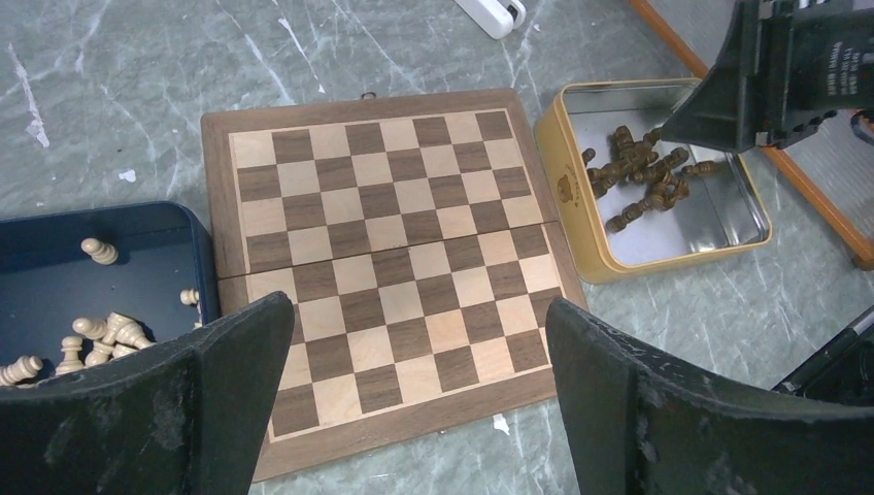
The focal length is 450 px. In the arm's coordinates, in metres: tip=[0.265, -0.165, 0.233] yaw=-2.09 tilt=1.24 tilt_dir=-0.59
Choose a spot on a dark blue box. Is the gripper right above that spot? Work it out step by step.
Dark blue box: at (62, 257)
Where the gripper would land: (371, 362)
Offset right in the image ≈ -0.234 m
Offset up in the image ≈ 0.071 m
Image right, in the arm's axes = (cos(yaw), sin(yaw)) = (cos(-2.09), sin(-2.09)) = (-0.496, -0.868)
Image up, in the arm's axes = (-sin(yaw), cos(yaw)) = (0.868, -0.496)
Move = offset right * image right + offset up * image up = -0.234 * (-0.496, -0.868) + 0.071 * (0.868, -0.496) = (0.178, 0.168) m
Target = tip + move = (0.265, -0.165) + (0.178, 0.168) = (0.443, 0.003) m
Distance to move = sqrt(0.178^2 + 0.168^2) = 0.245 m
Lined up (within 0.02 m)? 0.245 >= 0.02, so no
